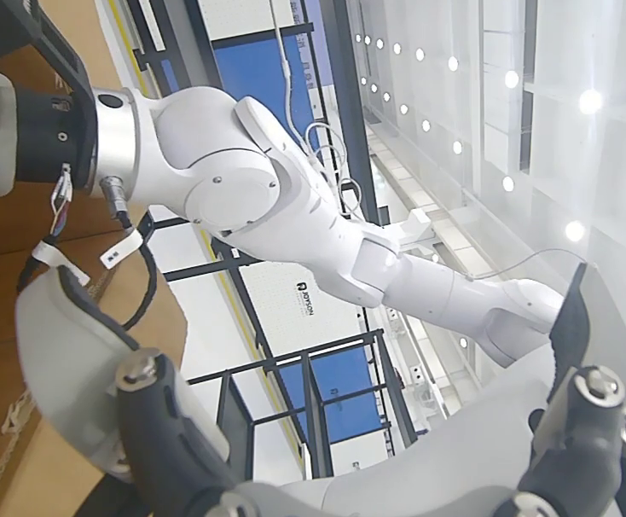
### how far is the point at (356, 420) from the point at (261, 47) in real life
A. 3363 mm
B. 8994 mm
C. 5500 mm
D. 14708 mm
A.

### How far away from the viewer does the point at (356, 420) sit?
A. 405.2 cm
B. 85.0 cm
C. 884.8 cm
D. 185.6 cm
A.

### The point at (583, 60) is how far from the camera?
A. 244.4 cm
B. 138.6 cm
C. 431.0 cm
C.

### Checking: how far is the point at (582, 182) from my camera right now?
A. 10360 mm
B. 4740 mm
B.

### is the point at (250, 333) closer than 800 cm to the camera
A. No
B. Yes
B.

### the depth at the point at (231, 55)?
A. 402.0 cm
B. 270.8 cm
B.

